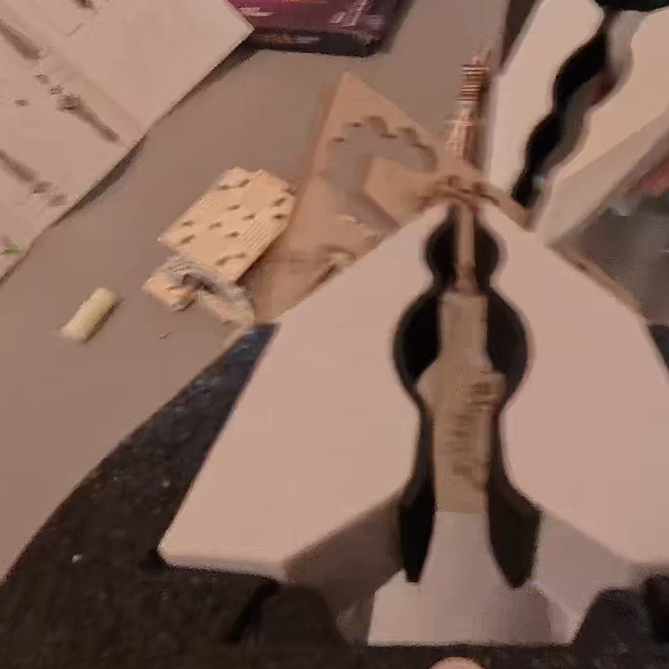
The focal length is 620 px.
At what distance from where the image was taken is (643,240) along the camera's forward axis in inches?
10.36

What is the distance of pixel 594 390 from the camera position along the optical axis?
8.0 centimetres

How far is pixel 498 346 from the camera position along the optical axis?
10.2 cm

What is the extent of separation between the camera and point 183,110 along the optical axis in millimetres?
384

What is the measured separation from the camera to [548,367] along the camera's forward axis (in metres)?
0.085

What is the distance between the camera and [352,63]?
1.199 ft

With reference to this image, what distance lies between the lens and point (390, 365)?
0.293ft

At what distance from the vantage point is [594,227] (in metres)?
0.273

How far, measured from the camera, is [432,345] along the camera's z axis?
0.361ft

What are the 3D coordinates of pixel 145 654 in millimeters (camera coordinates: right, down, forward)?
(-16, 29, 65)
